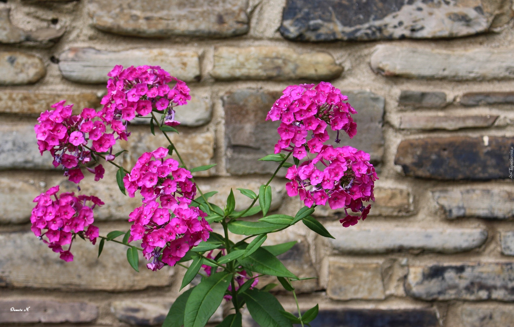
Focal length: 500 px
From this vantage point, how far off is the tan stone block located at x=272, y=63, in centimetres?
The depth is 90.7cm.
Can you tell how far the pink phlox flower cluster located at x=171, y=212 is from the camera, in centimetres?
About 61.7cm.
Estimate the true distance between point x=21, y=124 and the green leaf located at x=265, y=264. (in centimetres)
52.8cm or so.
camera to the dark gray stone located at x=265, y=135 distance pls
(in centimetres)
Close to 90.4cm.
